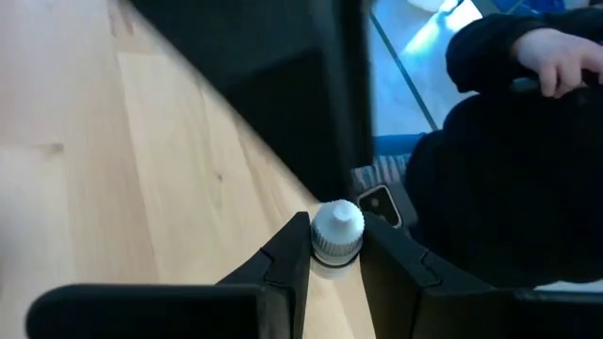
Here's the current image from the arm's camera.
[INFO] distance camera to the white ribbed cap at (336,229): 3.4 inches
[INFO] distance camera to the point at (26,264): 7.5 inches
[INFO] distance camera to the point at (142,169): 9.8 inches
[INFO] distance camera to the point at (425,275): 2.5 inches
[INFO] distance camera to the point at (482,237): 24.3 inches
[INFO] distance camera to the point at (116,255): 8.4 inches
